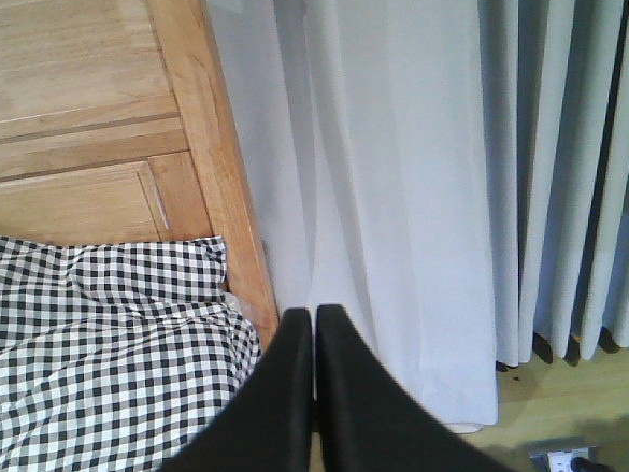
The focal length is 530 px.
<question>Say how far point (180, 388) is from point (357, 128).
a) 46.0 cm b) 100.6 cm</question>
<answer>a)</answer>
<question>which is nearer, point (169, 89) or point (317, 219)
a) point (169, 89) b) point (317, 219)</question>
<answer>a)</answer>
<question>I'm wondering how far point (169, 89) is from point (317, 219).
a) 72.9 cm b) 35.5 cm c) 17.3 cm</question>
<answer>b)</answer>
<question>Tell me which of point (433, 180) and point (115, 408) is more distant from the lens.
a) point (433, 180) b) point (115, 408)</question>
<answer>a)</answer>
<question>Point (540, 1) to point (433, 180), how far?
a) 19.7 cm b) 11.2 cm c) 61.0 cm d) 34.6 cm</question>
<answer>d)</answer>
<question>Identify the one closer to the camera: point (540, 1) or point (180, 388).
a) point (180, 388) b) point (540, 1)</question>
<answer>a)</answer>
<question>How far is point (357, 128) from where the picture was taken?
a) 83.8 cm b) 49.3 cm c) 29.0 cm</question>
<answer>a)</answer>
